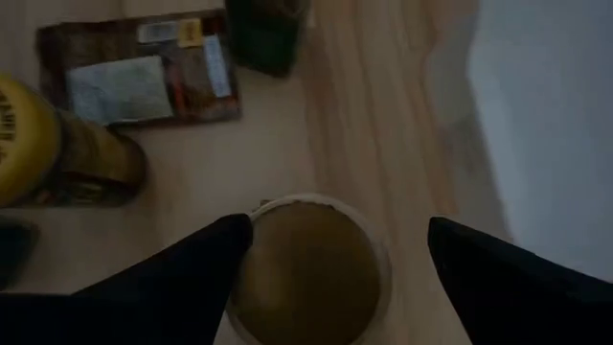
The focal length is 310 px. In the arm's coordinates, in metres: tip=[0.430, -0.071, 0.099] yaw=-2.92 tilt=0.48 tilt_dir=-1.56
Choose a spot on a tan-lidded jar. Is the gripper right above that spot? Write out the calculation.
Tan-lidded jar: pixel (310, 270)
Spot straight below the gripper: (339, 226)
Error right in the picture ~ -0.011 m
Error up in the picture ~ -0.015 m
Picture right, in the arm's axes = (cos(yaw), sin(yaw)) = (cos(-2.92), sin(-2.92)) = (-0.976, -0.220)
Picture up, in the arm's axes = (-sin(yaw), cos(yaw)) = (0.220, -0.976)
Move = error right * picture right + error up * picture up = -0.011 * (-0.976, -0.220) + (-0.015) * (0.220, -0.976) = (0.007, 0.017) m
Target = tip + move = (0.430, -0.071) + (0.007, 0.017) = (0.437, -0.054) m
Length of the move = sqrt(0.007**2 + 0.017**2) = 0.018 m
Lined up (within 0.02 m)? 0.018 < 0.02, so yes
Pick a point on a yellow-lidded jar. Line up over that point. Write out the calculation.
Yellow-lidded jar: pixel (39, 144)
Spot straight below the gripper: (339, 226)
Error right in the picture ~ -0.104 m
Error up in the picture ~ 0.027 m
Picture right, in the arm's axes = (cos(yaw), sin(yaw)) = (cos(-2.92), sin(-2.92)) = (-0.976, -0.220)
Picture up, in the arm's axes = (-sin(yaw), cos(yaw)) = (0.220, -0.976)
Move = error right * picture right + error up * picture up = -0.104 * (-0.976, -0.220) + 0.027 * (0.220, -0.976) = (0.107, -0.003) m
Target = tip + move = (0.430, -0.071) + (0.107, -0.003) = (0.537, -0.074) m
Length of the move = sqrt(0.107**2 + (-0.003)**2) = 0.107 m
Already lined up (within 0.02 m)? 0.107 >= 0.02, so no
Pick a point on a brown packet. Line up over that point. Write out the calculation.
Brown packet: pixel (144, 70)
Spot straight below the gripper: (339, 226)
Error right in the picture ~ -0.106 m
Error up in the picture ~ 0.093 m
Picture right, in the arm's axes = (cos(yaw), sin(yaw)) = (cos(-2.92), sin(-2.92)) = (-0.976, -0.220)
Picture up, in the arm's axes = (-sin(yaw), cos(yaw)) = (0.220, -0.976)
Move = error right * picture right + error up * picture up = -0.106 * (-0.976, -0.220) + 0.093 * (0.220, -0.976) = (0.124, -0.067) m
Target = tip + move = (0.430, -0.071) + (0.124, -0.067) = (0.554, -0.138) m
Length of the move = sqrt(0.124**2 + (-0.067)**2) = 0.141 m
Already lined up (within 0.02 m)? 0.141 >= 0.02, so no
